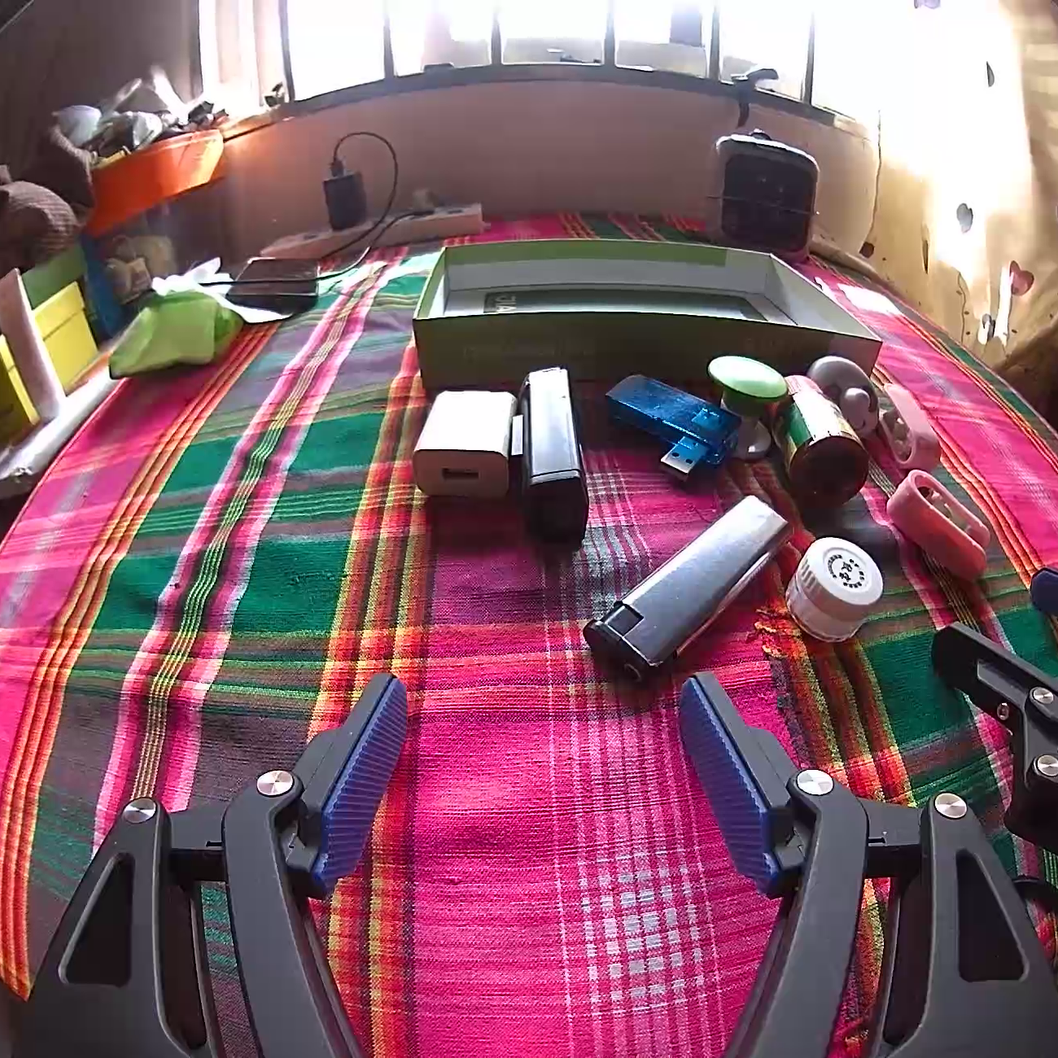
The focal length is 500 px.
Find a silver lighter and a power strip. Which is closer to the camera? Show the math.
Silver lighter: at (671, 608), depth ≈ 13.1 cm
Power strip: at (450, 222), depth ≈ 44.7 cm
Compare the depths: 13.1 < 44.7
Closer: silver lighter
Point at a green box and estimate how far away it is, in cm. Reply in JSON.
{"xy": [680, 303], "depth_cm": 29.9}
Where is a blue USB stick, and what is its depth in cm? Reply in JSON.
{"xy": [698, 431], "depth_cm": 17.9}
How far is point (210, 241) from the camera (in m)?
0.477
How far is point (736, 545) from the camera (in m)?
0.145
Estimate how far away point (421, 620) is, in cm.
14.0
